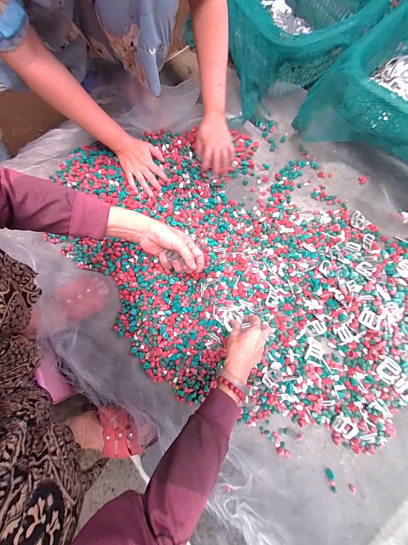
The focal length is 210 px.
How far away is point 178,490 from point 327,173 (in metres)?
0.740

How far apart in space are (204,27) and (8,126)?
0.917m

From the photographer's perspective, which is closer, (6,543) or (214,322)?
(6,543)

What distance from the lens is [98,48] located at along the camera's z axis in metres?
0.489

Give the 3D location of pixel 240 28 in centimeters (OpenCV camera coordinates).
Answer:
(9.6, -62.7, 52.9)

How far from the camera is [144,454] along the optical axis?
1.510 feet

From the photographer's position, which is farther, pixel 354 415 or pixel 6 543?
pixel 354 415

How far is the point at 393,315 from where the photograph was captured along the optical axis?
44.8 cm

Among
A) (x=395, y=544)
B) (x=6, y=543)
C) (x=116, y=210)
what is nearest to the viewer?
(x=6, y=543)

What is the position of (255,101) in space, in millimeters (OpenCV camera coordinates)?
(148, -486, 586)

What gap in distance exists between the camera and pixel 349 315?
46.3 cm

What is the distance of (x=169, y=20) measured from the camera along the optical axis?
0.389 meters

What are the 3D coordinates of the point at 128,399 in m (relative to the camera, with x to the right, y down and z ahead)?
(-0.153, 0.259, 0.426)

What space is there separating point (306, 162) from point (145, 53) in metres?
0.462

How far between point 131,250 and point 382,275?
0.603 metres

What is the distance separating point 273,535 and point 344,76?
91.8cm

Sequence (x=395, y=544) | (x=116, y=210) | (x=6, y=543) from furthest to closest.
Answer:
(x=395, y=544) → (x=116, y=210) → (x=6, y=543)

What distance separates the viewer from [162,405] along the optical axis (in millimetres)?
445

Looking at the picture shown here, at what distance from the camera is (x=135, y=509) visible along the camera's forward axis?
0.225 metres

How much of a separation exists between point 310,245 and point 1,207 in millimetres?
586

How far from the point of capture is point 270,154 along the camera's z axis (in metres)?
0.608

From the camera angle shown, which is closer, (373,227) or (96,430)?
(96,430)

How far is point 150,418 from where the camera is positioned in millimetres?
422
